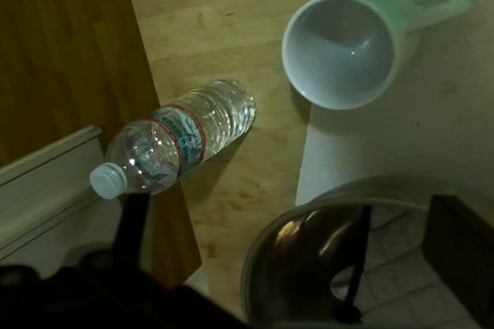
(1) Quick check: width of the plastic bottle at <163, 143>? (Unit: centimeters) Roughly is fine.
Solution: 6 cm or so.
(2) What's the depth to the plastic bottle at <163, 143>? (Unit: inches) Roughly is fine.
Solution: The depth is 16 in.
